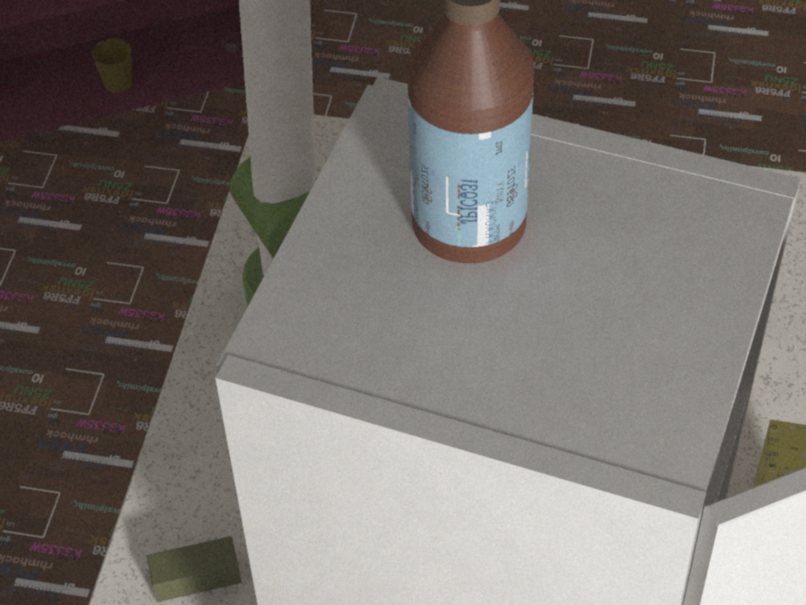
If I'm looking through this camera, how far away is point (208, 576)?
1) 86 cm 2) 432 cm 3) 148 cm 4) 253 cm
3

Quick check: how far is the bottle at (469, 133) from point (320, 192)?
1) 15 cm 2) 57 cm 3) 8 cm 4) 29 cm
1

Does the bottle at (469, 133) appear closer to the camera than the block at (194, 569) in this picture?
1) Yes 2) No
1

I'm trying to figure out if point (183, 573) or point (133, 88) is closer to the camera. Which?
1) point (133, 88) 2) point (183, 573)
2

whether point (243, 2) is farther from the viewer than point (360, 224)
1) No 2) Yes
2

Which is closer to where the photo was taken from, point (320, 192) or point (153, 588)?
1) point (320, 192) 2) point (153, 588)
1

